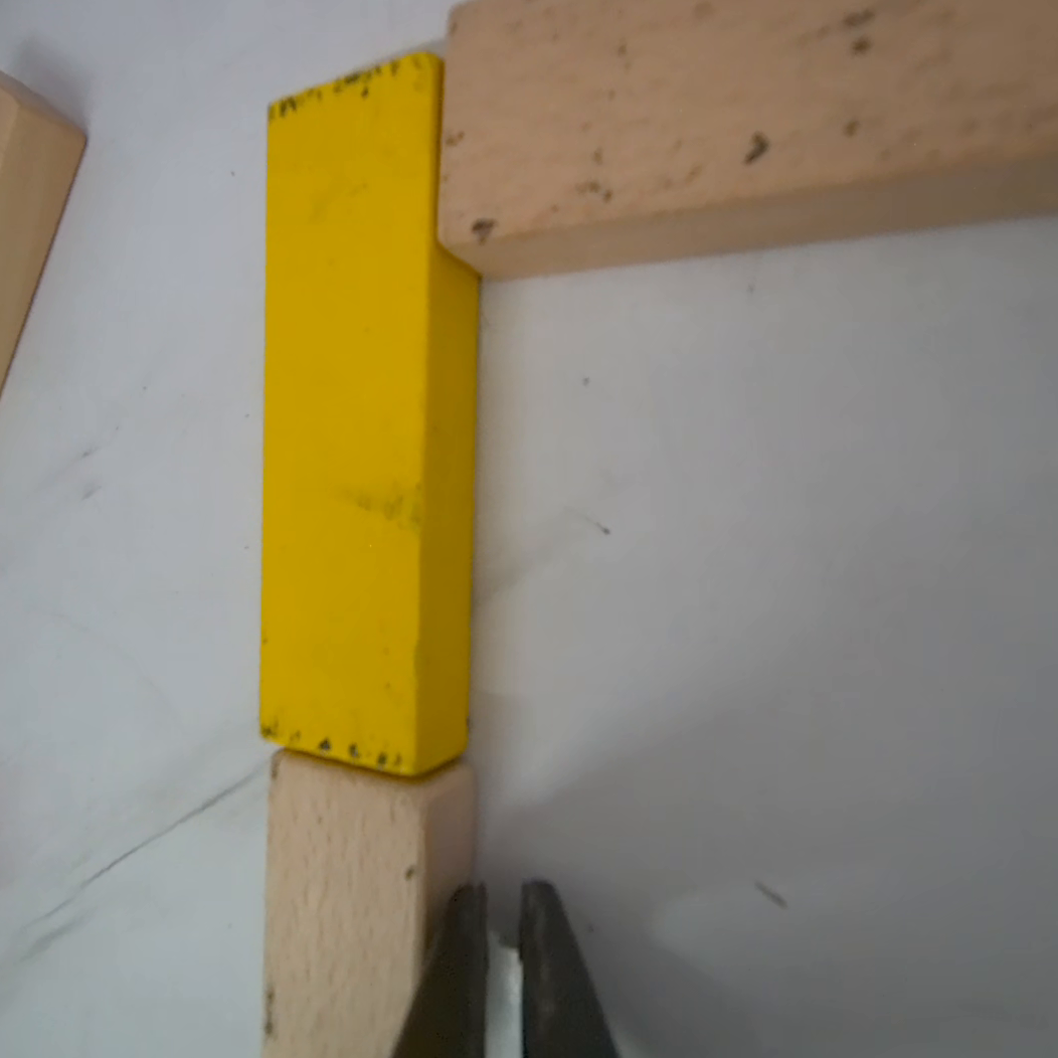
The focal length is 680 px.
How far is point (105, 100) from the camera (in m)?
0.136
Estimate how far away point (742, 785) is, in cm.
8.4
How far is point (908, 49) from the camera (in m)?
0.063
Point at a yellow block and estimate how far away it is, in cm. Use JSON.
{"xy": [370, 297], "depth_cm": 9.0}
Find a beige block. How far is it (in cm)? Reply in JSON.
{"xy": [370, 841], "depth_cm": 9.2}
